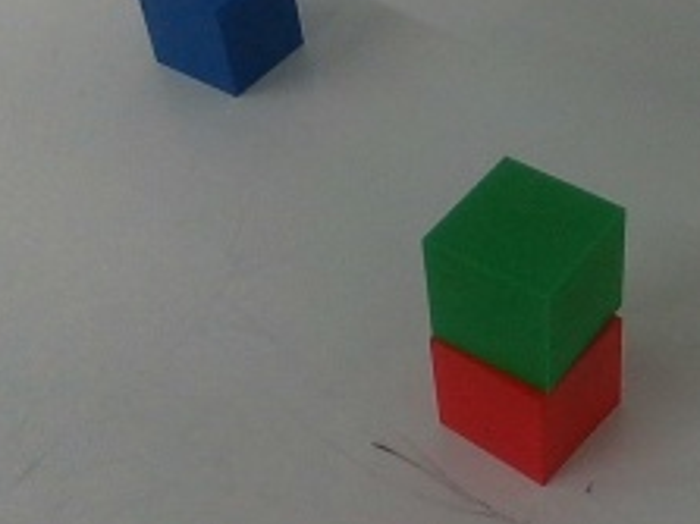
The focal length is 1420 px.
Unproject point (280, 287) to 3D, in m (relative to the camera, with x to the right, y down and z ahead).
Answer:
(-0.028, 0.011, 0.607)

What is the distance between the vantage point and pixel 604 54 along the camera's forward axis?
69.7 centimetres

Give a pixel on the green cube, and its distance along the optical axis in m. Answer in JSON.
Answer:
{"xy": [522, 255], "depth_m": 0.461}

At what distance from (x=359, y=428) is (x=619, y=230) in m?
0.139

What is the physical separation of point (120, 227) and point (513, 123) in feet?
0.601

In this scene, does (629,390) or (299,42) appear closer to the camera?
(629,390)

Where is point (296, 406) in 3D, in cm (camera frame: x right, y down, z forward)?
(-2.0, 5.6, 56.2)

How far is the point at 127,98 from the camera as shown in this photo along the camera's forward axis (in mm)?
703

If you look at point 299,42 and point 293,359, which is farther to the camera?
point 299,42

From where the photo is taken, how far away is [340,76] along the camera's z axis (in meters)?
0.700

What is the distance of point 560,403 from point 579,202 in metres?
0.076

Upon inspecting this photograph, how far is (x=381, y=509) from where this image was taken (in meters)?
0.524

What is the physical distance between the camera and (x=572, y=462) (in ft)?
1.733

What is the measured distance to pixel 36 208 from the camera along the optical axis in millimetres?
655

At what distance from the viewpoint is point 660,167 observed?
2.088 ft

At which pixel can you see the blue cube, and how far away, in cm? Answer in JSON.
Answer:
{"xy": [215, 7], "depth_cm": 65.4}

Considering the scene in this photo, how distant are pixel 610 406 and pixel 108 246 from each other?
0.232m

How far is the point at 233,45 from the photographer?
0.674 meters

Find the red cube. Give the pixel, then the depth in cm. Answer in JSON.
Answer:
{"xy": [528, 412], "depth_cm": 50.0}

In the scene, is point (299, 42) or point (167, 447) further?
point (299, 42)
